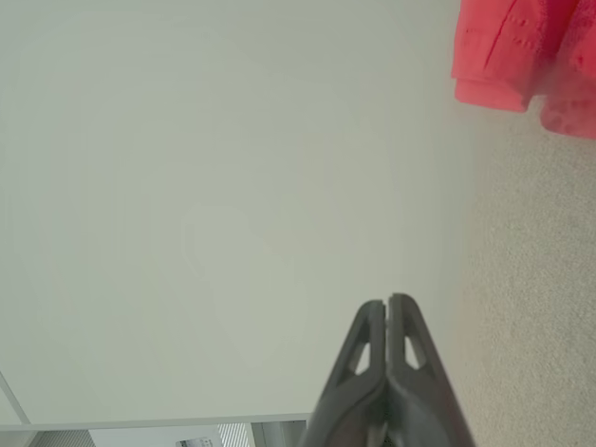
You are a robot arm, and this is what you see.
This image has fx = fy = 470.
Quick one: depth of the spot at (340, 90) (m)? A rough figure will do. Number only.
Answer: 0.78
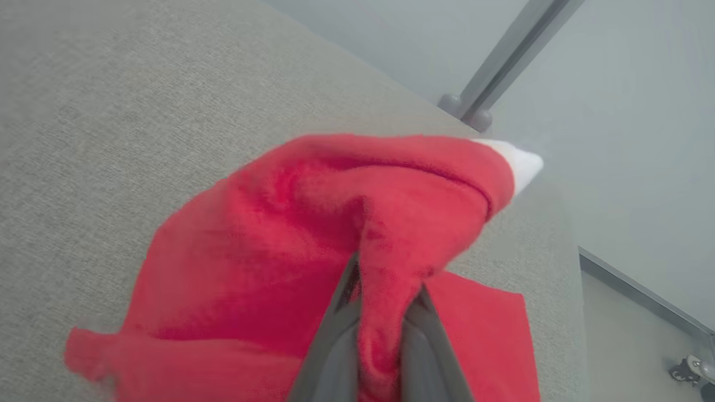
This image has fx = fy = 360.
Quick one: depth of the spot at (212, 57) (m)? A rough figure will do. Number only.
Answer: 0.31
